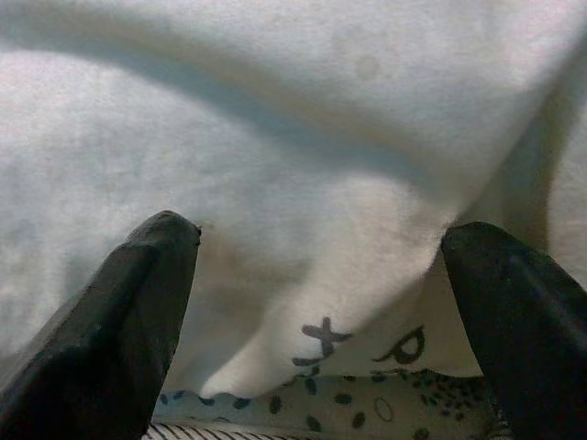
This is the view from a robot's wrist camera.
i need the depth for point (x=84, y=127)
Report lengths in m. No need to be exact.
0.10m
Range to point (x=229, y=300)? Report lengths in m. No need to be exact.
0.11m
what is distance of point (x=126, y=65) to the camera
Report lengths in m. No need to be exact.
0.09m
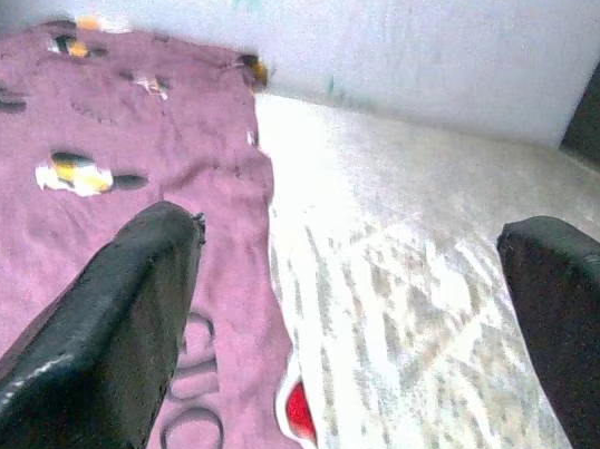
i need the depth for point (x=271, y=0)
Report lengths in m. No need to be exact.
1.25m
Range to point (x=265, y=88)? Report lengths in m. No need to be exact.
1.35m
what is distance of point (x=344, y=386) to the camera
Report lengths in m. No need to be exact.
0.41m
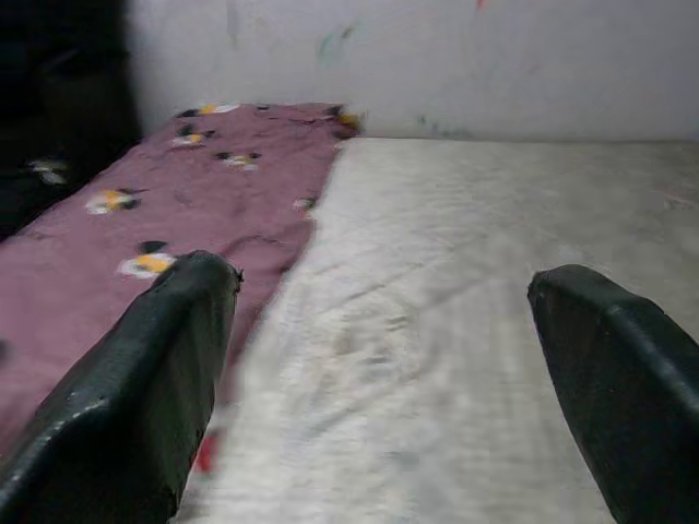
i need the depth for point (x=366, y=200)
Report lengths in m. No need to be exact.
1.04m
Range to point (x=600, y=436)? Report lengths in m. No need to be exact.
0.08m
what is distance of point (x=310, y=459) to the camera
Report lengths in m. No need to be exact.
0.50m
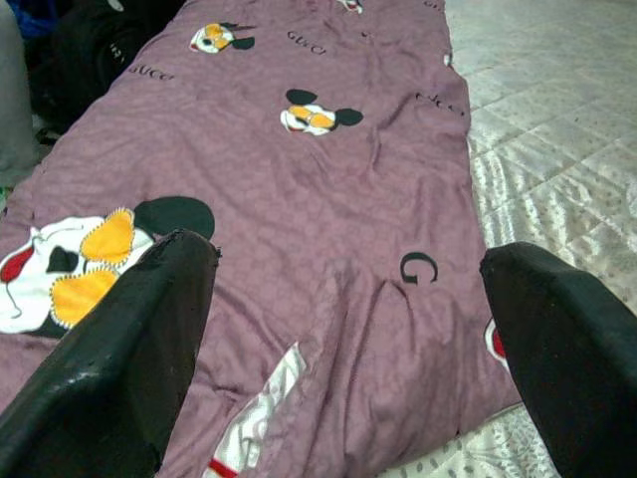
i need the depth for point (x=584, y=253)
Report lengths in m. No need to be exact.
0.52m
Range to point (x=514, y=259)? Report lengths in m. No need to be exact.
0.09m
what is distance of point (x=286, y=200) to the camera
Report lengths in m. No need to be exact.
0.52m
